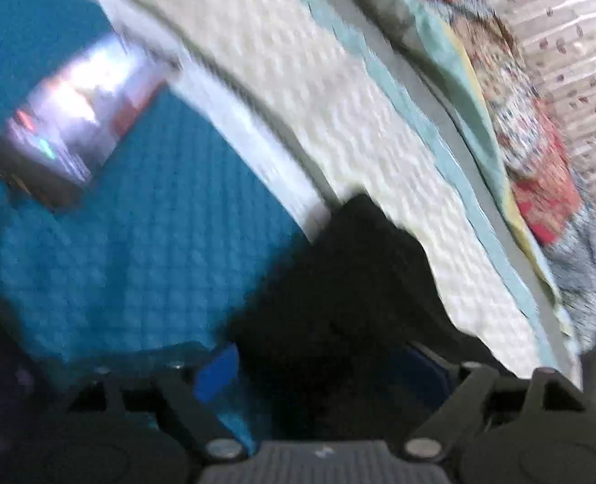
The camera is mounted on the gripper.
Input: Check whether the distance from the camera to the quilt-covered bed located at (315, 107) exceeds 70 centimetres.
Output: no
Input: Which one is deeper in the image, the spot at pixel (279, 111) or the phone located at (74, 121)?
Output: My answer is the spot at pixel (279, 111).
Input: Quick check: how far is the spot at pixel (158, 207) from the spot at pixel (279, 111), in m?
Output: About 0.144 metres.
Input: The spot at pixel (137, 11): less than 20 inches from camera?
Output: yes
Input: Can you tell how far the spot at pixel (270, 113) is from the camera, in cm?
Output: About 26.3 centimetres from the camera.
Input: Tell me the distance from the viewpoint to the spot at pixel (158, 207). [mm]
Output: 180 millimetres, roughly.
